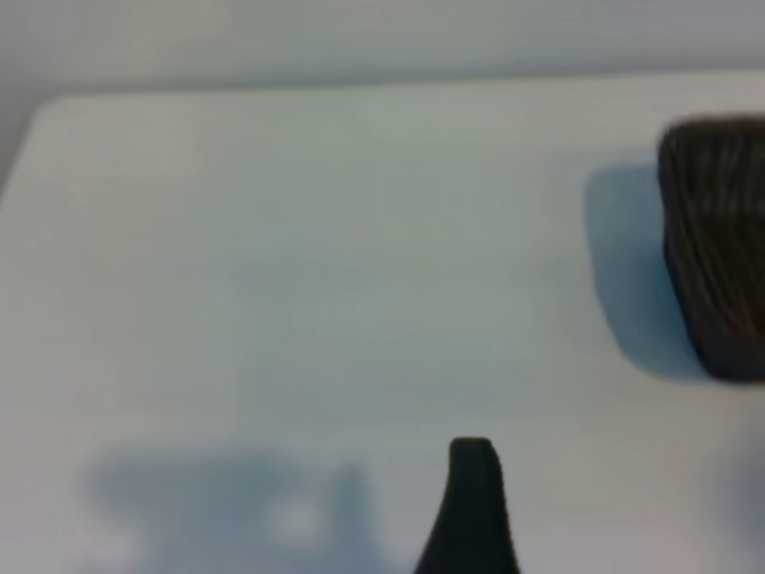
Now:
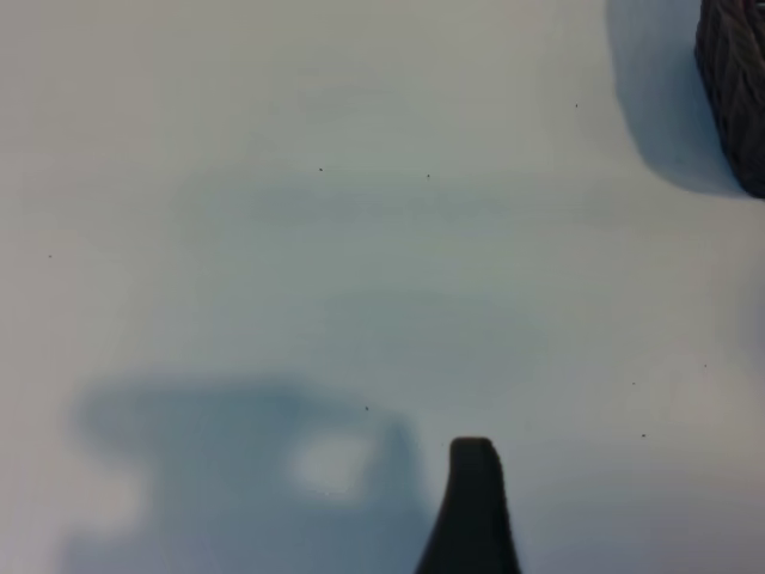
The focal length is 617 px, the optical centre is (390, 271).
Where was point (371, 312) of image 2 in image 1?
out of view
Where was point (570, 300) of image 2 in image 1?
out of view
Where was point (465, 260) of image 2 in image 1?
out of view
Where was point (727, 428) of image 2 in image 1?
out of view
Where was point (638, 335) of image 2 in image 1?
out of view
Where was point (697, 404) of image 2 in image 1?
out of view
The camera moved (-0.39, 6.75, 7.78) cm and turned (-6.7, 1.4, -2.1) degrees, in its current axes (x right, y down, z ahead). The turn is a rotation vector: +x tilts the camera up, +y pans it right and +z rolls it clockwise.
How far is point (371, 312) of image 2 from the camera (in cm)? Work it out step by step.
Same point in image 1: out of view, so can't triangulate
Depth: about 9.7 cm
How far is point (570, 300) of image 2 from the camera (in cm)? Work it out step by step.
Same point in image 1: out of view, so can't triangulate
Depth: about 9.6 cm
